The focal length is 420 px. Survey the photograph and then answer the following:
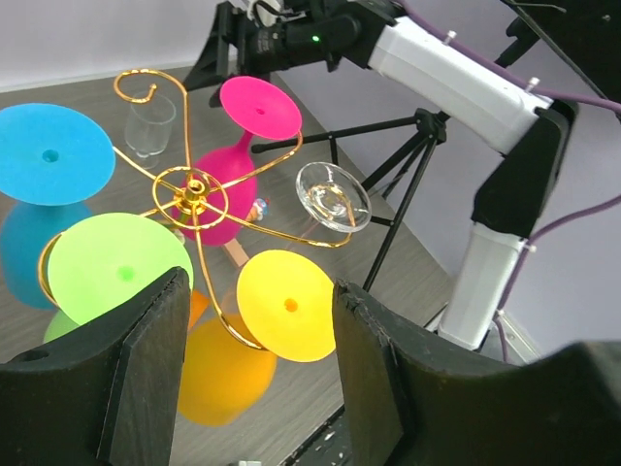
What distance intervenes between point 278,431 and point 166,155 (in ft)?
1.58

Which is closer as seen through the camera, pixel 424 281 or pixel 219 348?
pixel 219 348

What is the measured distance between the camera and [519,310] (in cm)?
88.3

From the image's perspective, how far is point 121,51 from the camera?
760mm

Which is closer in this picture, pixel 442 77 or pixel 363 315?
pixel 363 315

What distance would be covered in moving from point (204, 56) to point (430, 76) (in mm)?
297

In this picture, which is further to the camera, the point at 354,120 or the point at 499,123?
the point at 354,120

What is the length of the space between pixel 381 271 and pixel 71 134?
25.30 inches

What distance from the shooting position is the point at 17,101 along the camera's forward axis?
633 millimetres

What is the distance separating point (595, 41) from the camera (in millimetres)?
543

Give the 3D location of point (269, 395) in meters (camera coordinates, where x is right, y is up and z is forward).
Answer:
(-0.058, -0.226, 0.578)

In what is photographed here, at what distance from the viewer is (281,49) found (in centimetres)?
52.0

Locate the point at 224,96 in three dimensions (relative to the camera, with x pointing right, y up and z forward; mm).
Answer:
(-72, 114, 345)

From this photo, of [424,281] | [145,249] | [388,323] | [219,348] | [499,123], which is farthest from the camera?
[424,281]

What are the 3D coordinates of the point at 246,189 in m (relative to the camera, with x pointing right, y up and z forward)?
(-0.065, 0.044, 0.423)

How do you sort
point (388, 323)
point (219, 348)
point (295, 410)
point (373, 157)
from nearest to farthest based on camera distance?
point (388, 323), point (219, 348), point (295, 410), point (373, 157)

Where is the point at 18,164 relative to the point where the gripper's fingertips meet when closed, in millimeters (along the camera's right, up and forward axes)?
(-151, 58, 78)

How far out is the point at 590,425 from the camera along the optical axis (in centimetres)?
3.7

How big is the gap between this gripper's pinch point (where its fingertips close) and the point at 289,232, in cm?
60.8

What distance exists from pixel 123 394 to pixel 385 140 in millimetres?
888

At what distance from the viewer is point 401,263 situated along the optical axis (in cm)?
85.1

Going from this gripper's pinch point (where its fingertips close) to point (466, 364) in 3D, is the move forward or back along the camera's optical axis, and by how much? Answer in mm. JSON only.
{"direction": "back", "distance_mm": 78}

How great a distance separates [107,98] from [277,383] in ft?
1.88

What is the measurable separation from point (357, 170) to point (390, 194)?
90mm

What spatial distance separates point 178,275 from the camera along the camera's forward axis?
0.435 feet

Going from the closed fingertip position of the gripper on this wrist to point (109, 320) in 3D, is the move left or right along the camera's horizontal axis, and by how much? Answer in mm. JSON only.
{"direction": "left", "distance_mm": 29}

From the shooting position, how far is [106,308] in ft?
0.67
